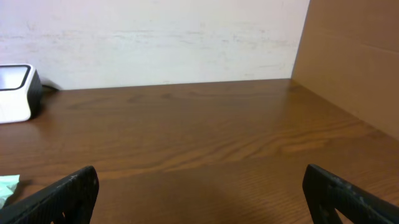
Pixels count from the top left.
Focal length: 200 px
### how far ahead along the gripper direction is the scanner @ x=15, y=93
The gripper's remaining advance to be level with the scanner @ x=15, y=93 is 0.281 metres.

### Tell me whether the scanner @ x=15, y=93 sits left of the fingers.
yes

